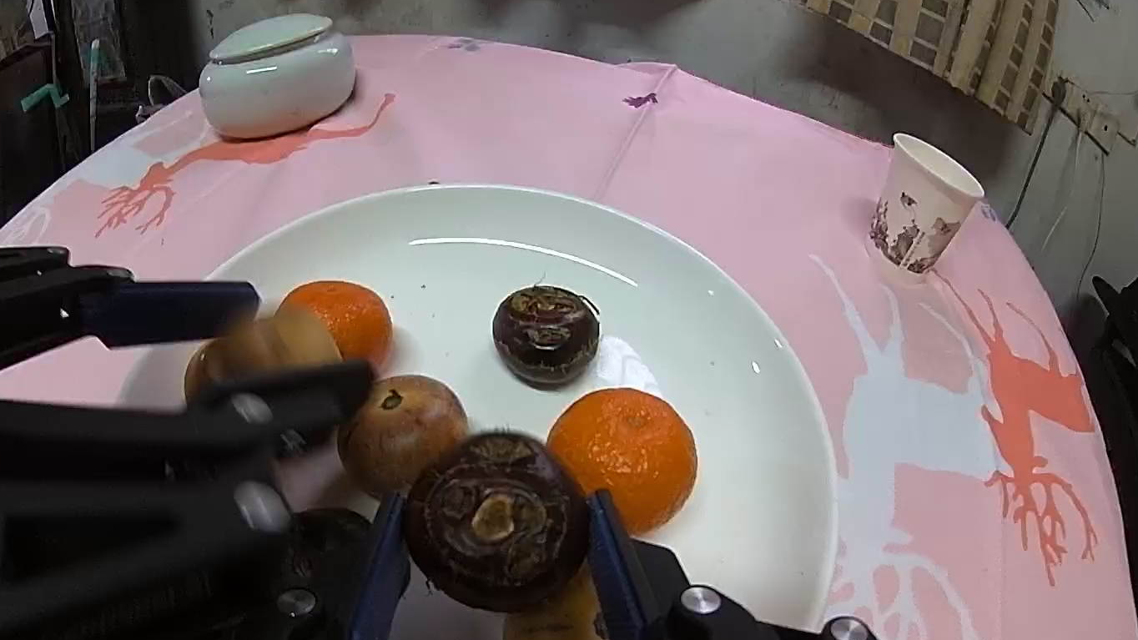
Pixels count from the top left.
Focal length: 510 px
**Question:** To get the paper cup near (x=926, y=200) over to the dark purple fruit near (x=495, y=516), would it have to move closer to the camera or farther from the camera?
a. closer
b. farther
**Answer:** a

**Question:** Which way, left or right, should the dark purple fruit near (x=495, y=516) be dragged across the image to reach the paper cup near (x=926, y=200)?
a. left
b. right
**Answer:** b

**Question:** Would the gripper, opening to 6 centimetres, be too small for the dark purple fruit near (x=495, y=516)?
a. No
b. Yes
**Answer:** a

**Question:** In the image, does the dark purple fruit near (x=495, y=516) appear up or down from the paper cup near (x=926, y=200)?
a. down
b. up
**Answer:** a

